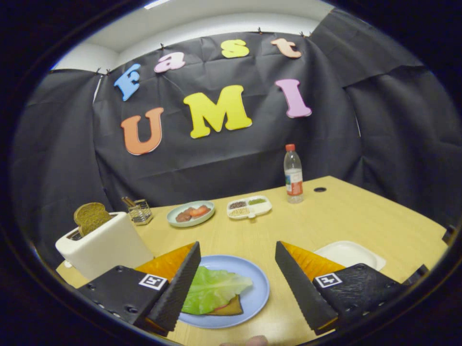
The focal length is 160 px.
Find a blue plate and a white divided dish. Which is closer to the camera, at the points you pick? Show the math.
Blue plate: pixel (257, 283), depth ≈ 19.7 cm
White divided dish: pixel (249, 206), depth ≈ 56.7 cm
Depths: 19.7 < 56.7
Closer to the camera: blue plate
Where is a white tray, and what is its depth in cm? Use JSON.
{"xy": [353, 252], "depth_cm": 20.2}
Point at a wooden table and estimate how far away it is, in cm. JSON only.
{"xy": [363, 211], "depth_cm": 34.0}
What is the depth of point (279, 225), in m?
0.417
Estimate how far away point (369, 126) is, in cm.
66.4
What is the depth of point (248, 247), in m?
0.333
